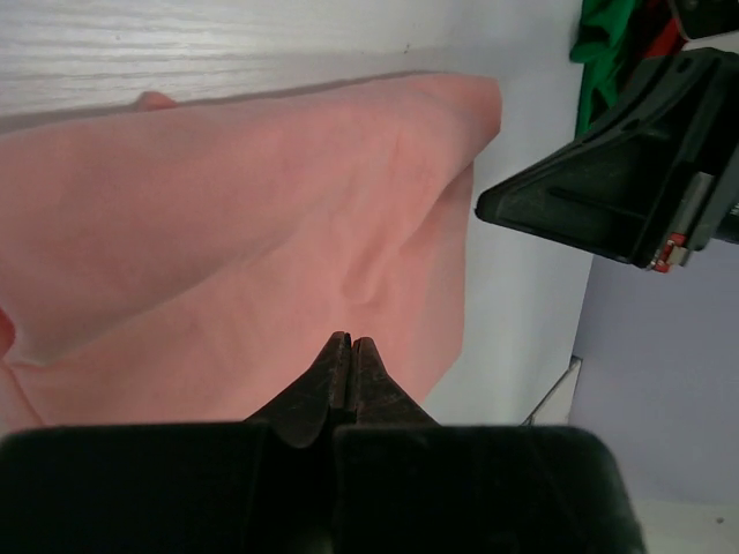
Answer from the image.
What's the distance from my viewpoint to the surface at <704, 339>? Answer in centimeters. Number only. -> 66
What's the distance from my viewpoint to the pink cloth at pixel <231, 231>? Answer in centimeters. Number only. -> 15
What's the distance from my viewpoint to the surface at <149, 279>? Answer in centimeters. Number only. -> 13
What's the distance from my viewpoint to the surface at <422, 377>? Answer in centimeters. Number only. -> 33
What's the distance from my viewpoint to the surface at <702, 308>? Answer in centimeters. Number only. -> 65
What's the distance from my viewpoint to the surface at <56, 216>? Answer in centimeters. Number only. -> 11
